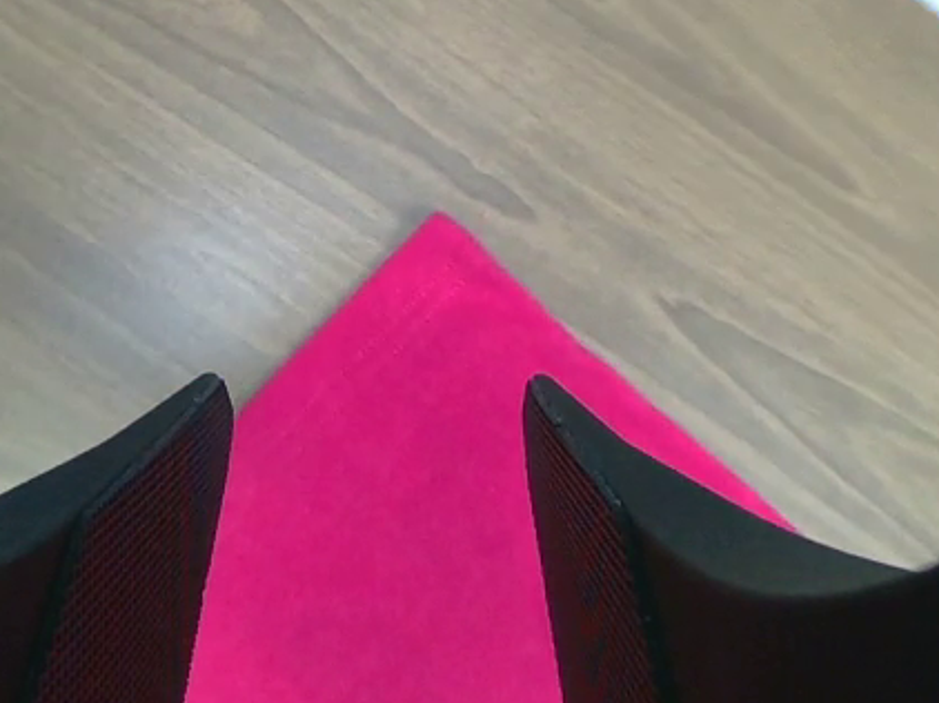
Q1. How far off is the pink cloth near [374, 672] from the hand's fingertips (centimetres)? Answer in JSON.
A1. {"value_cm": 15}

